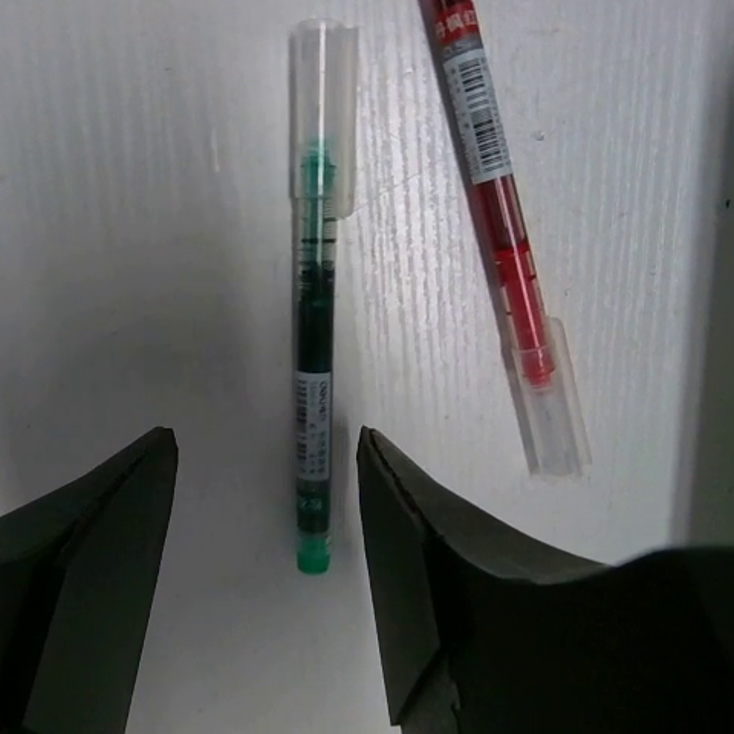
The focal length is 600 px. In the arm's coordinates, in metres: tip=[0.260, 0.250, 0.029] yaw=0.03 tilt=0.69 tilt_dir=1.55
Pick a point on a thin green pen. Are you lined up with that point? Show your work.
Thin green pen: at (323, 45)
Going straight down, the gripper lands at: (265, 424)
Gap right in the picture ≈ 0.014 m
Gap up in the picture ≈ 0.097 m
Picture right, in the arm's axes = (cos(yaw), sin(yaw)) = (cos(0.03), sin(0.03)) = (1.000, 0.030)
Picture up, in the arm's axes = (-sin(yaw), cos(yaw)) = (-0.030, 1.000)
Move = gap right * picture right + gap up * picture up = 0.014 * (1.000, 0.030) + 0.097 * (-0.030, 1.000) = (0.011, 0.097) m
Target = tip + move = (0.260, 0.250) + (0.011, 0.097) = (0.271, 0.347) m
Length of the move = sqrt(0.011^2 + 0.097^2) = 0.098 m
Lined up (within 0.02 m)? 0.098 >= 0.02, so no
